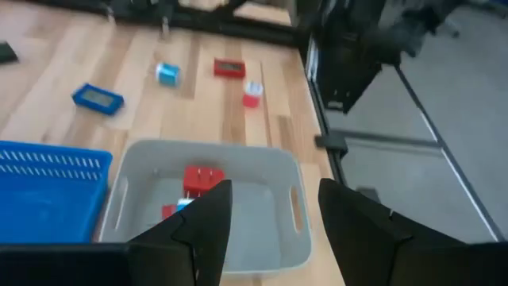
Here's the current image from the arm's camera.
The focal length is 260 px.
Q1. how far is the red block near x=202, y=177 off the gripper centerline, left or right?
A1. 7.3cm to the left

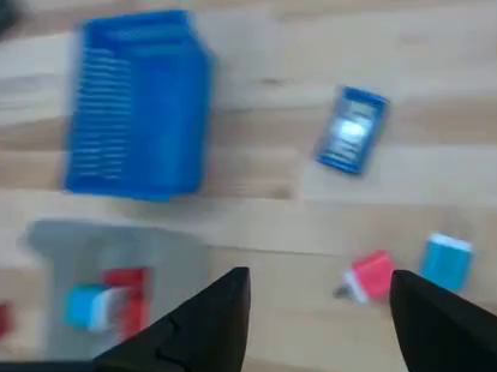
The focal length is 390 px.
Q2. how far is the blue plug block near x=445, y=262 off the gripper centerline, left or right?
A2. 9.7cm to the right

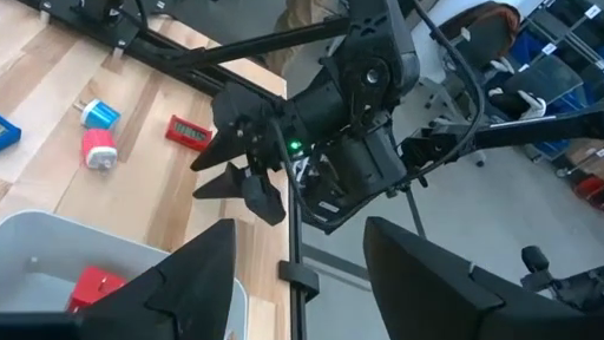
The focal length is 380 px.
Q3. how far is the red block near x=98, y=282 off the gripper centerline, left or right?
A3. 14.4cm to the left

